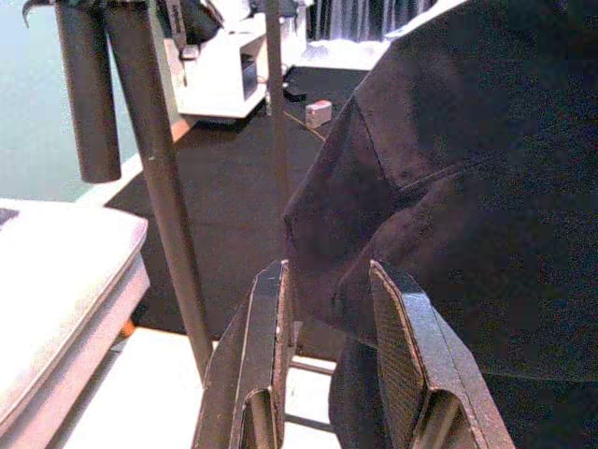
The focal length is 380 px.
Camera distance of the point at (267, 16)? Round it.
It's 36 centimetres away.
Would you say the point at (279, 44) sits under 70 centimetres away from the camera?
Yep
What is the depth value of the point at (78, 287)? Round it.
Maybe 69 centimetres.
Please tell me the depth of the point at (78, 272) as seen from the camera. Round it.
Roughly 70 centimetres from the viewpoint.
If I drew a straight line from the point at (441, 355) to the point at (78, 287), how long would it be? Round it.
Best guess: 75 centimetres.
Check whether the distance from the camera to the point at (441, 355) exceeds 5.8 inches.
Nope
